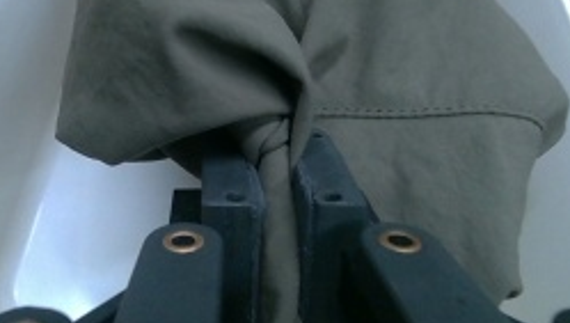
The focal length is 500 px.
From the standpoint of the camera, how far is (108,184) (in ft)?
0.699

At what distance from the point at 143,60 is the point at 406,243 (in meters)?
0.056

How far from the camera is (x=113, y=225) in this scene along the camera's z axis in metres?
0.205

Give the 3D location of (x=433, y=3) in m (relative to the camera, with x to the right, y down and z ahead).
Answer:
(0.036, -0.039, 0.128)

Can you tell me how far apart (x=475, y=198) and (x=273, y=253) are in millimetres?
48

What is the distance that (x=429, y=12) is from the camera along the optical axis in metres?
0.127

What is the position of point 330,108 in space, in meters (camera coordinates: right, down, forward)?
(0.010, -0.012, 0.119)

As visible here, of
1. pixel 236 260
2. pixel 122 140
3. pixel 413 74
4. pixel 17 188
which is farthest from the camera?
pixel 17 188

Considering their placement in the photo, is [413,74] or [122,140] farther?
[413,74]

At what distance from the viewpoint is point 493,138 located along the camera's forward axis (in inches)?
4.58

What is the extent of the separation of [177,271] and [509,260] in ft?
0.244

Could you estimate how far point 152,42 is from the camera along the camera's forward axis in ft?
0.295

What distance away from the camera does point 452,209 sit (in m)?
0.111

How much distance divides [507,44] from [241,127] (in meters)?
0.076

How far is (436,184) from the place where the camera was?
11.3cm

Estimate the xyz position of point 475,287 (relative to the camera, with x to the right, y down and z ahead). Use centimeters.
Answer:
(2.3, 1.5, 6.6)

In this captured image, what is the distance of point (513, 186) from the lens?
114 millimetres

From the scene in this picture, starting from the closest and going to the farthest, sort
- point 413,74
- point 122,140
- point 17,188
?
point 122,140 < point 413,74 < point 17,188

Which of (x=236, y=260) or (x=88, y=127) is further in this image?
(x=88, y=127)

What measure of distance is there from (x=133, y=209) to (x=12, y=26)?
0.090 meters

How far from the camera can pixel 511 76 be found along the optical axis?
0.415ft

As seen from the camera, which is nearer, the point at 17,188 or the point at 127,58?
the point at 127,58

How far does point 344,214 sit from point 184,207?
31 millimetres
